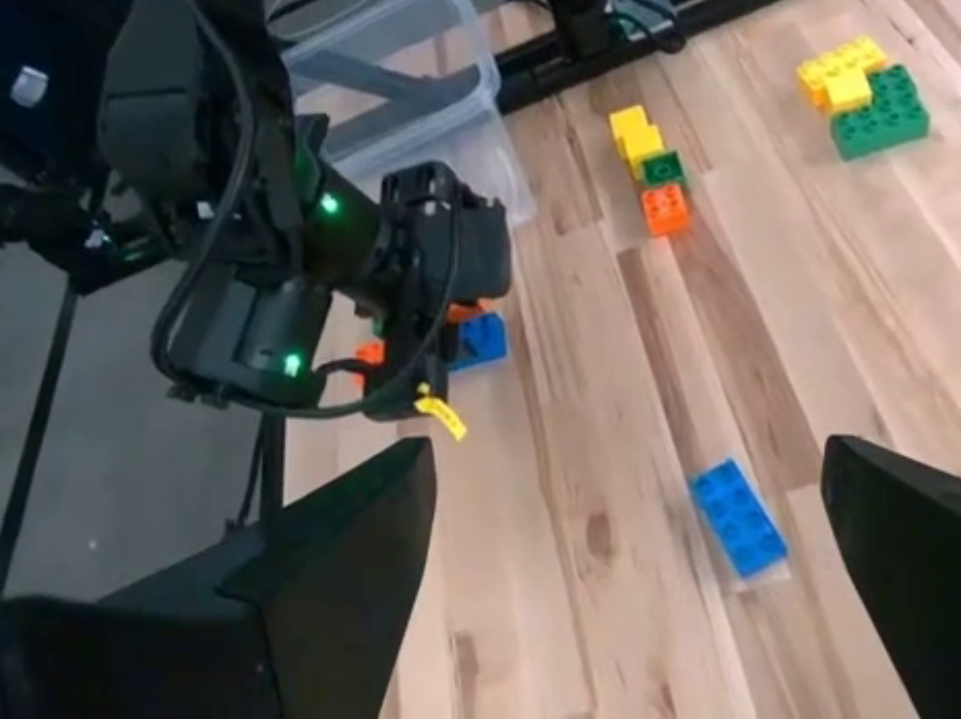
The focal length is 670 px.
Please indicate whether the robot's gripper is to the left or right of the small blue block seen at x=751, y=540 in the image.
left
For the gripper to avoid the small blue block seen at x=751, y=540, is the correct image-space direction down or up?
up
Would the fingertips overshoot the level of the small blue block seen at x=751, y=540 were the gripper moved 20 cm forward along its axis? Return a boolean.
False
